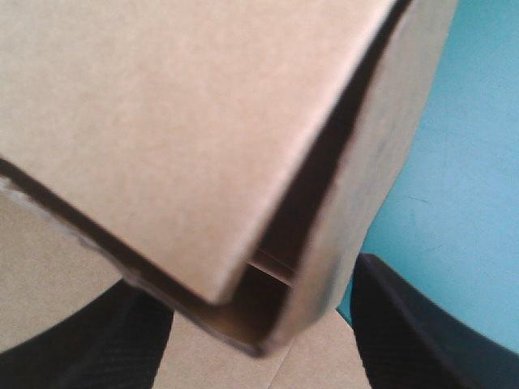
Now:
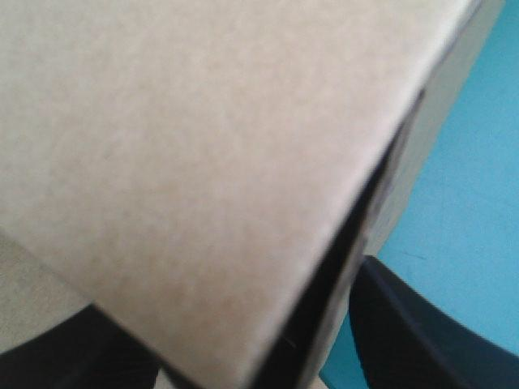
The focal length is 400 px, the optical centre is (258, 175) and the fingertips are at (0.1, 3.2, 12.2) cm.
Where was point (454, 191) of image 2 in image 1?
[456, 139]
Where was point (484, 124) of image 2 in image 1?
[486, 72]
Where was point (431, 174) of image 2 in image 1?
[434, 123]
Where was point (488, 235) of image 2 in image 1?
[490, 178]
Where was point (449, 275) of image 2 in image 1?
[451, 217]
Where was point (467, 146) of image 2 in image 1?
[469, 94]
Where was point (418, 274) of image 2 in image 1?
[422, 216]
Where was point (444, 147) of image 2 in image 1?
[447, 96]
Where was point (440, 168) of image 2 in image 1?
[443, 117]
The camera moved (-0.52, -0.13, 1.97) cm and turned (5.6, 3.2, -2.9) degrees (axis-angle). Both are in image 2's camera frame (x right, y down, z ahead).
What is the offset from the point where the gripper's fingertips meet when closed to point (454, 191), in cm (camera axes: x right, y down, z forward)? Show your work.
Match in image 1: (456, 139)
Lens distortion: small
With the camera's turn undone = (456, 139) rotated by (-5.6, -3.2, 2.9) degrees = (429, 188)
Shift in x = 429 - 454 = -25 px
Pixels from centre = 429 - 258 = 171 px
Depth = (focal length * move right - pixels from centre * move ahead) / shift = (400 * (-0.52) - 171 * 1.97) / (-25) = (-208 - 336.87) / (-25) = -544.87 / (-25) = 21.8 cm
Right of the camera = (x - centre x) * depth / focal length = (454 - 258) * 21.8 / 400 = 10.7 cm
Down from the camera = (y - centre y) * depth / focal length = (191 - 175) * 21.8 / 400 = 0.9 cm
From the fingertips = (right, down, depth) - fingertips = (10.7, 0.9, 21.8) - (0.1, 3.2, 12.2) = (10.6, -2.3, 9.6) cm
Between the fingers? no
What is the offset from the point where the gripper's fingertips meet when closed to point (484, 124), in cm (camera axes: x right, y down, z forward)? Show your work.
Match in image 1: (486, 72)
Lens distortion: small
With the camera's turn undone = (486, 72) rotated by (-5.6, -3.2, 2.9) degrees = (457, 126)
Shift in x = 457 - 484 = -27 px
Pixels from centre = 457 - 258 = 199 px
Depth = (focal length * move right - pixels from centre * move ahead) / shift = (400 * (-0.52) - 199 * 1.97) / (-27) = (-208 - 392.03) / (-27) = -600.03 / (-27) = 22.2 cm
Right of the camera = (x - centre x) * depth / focal length = (484 - 258) * 22.2 / 400 = 12.5 cm
Down from the camera = (y - centre y) * depth / focal length = (124 - 175) * 22.2 / 400 = -2.8 cm
From the fingertips = (right, down, depth) - fingertips = (12.5, -2.8, 22.2) - (0.1, 3.2, 12.2) = (12.4, -6.0, 10.0) cm
Between the fingers? no
